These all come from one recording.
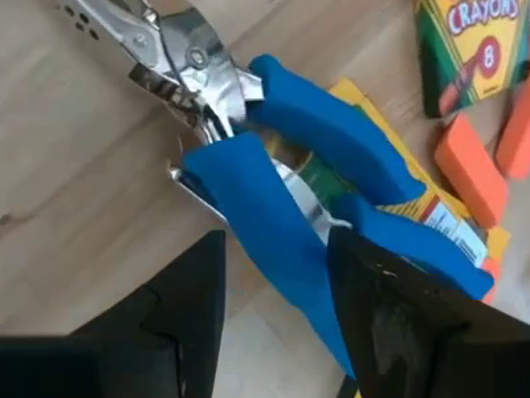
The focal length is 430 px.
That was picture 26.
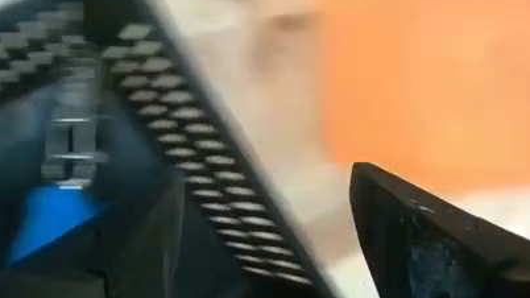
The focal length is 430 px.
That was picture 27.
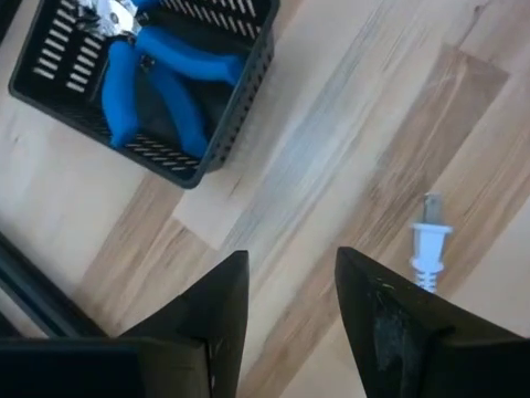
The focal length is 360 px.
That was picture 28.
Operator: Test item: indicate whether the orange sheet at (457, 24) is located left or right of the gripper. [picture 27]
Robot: right
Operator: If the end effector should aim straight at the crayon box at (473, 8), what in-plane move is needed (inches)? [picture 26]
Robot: 3.4 inches to the right; 2.3 inches up
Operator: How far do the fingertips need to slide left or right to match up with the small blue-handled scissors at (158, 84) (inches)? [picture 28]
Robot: 3.2 inches to the left
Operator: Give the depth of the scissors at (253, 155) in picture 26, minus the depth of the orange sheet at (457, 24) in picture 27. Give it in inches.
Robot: -6.5 inches
